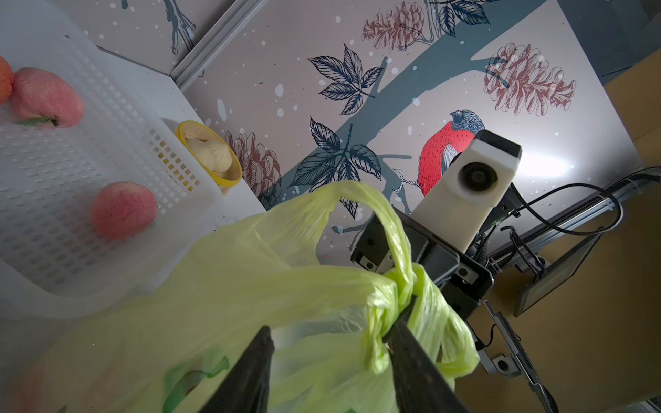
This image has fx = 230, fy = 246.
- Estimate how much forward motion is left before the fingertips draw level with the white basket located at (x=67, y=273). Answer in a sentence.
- Measured along the approach axis, the fingertips are short of the white basket located at (x=67, y=273) by 12.9 cm.
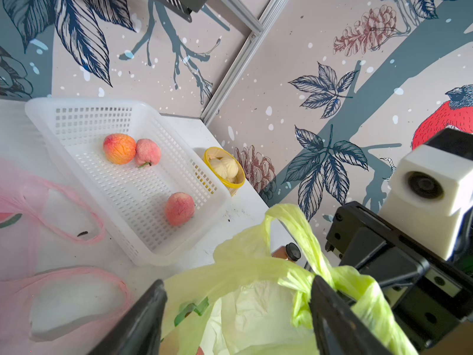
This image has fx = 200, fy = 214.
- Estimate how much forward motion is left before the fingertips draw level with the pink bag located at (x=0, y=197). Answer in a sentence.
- Measured along the approach axis, the fingertips are short of the pink bag located at (x=0, y=197) by 18.9 cm.
